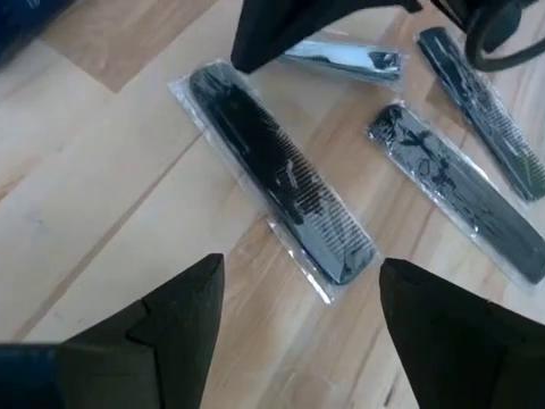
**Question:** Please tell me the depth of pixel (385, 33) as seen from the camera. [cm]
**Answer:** 23.3cm

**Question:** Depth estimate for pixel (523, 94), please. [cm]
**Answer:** 25.0cm

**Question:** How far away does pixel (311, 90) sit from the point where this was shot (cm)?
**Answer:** 20.3cm

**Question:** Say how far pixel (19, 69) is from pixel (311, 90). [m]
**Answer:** 0.141m

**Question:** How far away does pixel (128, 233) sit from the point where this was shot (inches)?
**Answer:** 6.0in

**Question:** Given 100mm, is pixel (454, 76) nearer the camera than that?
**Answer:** No

